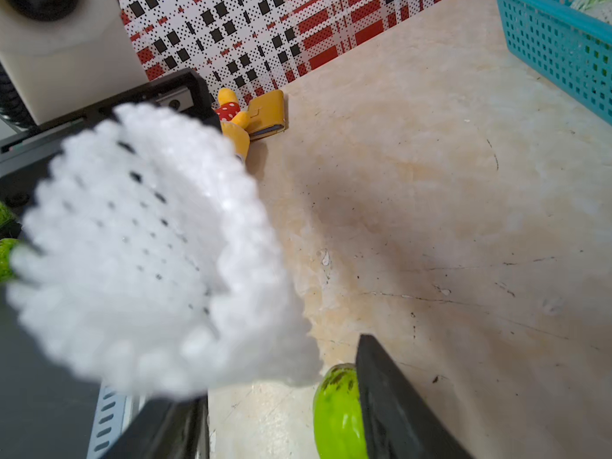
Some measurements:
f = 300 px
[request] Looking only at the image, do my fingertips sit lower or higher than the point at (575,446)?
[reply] The fingertips are higher in the image.
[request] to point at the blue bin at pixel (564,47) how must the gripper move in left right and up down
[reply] Go 30.0 centimetres to the right and 7.5 centimetres up.
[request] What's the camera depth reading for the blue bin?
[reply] About 30.9 centimetres.
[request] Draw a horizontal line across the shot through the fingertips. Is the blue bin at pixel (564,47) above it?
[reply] Yes.
